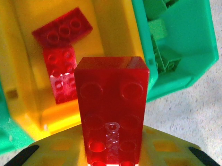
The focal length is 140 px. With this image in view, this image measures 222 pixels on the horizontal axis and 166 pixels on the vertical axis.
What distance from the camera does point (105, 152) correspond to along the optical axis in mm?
77

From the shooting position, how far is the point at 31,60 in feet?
0.54

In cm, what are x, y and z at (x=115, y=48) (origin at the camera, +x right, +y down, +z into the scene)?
(0.5, -4.3, 16.8)

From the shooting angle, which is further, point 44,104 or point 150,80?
point 44,104

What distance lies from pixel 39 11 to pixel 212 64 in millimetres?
240

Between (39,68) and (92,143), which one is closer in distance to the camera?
(92,143)

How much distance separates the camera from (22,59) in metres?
0.13

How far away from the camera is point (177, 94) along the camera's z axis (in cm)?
26.1

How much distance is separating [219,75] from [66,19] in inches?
13.65

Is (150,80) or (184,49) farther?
(184,49)

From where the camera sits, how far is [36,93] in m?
0.15

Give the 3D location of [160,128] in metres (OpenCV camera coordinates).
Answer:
(0.091, 0.083, 0.245)

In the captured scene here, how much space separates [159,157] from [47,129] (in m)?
0.11

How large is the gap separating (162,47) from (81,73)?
0.22 metres

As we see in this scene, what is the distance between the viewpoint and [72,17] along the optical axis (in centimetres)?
16.3

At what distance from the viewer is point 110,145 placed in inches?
2.94

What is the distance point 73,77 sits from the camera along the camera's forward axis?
15.2cm
